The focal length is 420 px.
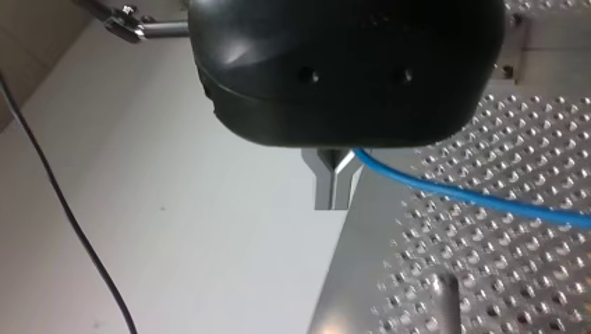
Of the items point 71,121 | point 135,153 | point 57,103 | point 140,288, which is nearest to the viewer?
point 140,288

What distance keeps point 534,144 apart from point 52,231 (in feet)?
4.69

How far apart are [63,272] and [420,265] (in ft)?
4.01

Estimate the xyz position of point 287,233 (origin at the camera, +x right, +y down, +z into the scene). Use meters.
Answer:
(-0.035, 0.150, 1.198)

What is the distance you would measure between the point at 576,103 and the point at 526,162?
0.255 ft

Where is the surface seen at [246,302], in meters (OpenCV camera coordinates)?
(-0.142, 0.321, 1.111)

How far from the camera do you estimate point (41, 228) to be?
4.583 ft

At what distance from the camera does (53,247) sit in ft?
4.35

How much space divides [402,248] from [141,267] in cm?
110.7

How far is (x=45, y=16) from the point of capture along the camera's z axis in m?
2.15

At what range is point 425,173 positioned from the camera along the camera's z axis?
0.39 metres

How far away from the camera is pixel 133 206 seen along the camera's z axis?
1.45 metres

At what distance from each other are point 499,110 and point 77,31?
249.1 cm

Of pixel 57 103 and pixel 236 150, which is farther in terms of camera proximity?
pixel 57 103

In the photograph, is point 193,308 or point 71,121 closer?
point 193,308

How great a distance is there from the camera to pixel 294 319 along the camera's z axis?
1.04 m

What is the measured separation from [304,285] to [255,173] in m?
0.44

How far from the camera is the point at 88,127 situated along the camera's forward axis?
180.2cm

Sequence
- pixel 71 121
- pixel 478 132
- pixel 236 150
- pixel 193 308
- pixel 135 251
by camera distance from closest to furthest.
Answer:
1. pixel 478 132
2. pixel 193 308
3. pixel 135 251
4. pixel 236 150
5. pixel 71 121

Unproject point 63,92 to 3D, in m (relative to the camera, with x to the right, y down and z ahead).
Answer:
(-1.128, -0.418, 2.024)

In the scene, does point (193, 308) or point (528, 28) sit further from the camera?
point (193, 308)

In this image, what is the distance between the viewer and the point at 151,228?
1.36 meters

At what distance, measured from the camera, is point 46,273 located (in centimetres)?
127.2
